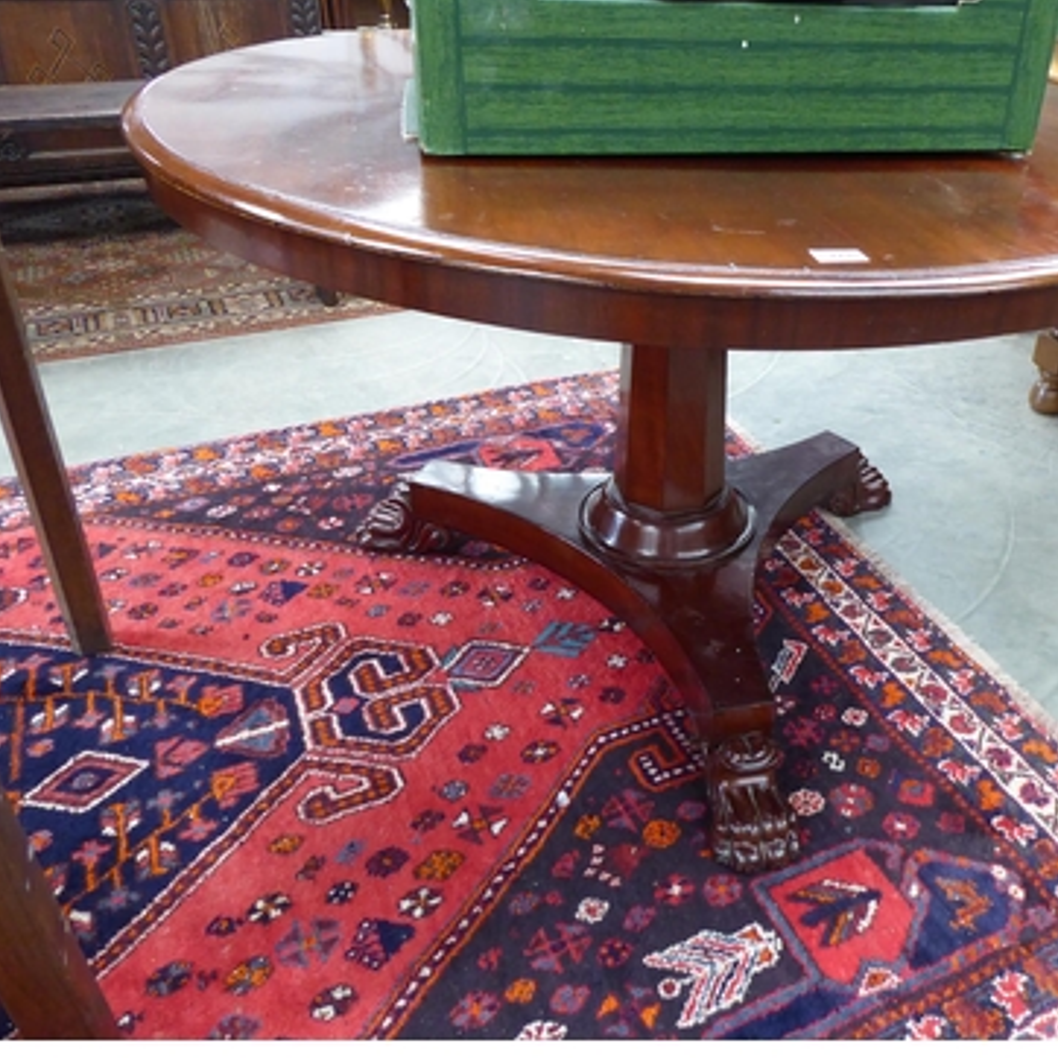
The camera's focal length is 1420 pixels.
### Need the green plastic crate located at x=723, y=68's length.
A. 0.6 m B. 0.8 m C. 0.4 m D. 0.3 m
A. 0.6 m

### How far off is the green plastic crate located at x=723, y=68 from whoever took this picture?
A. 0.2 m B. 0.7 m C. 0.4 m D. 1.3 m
D. 1.3 m

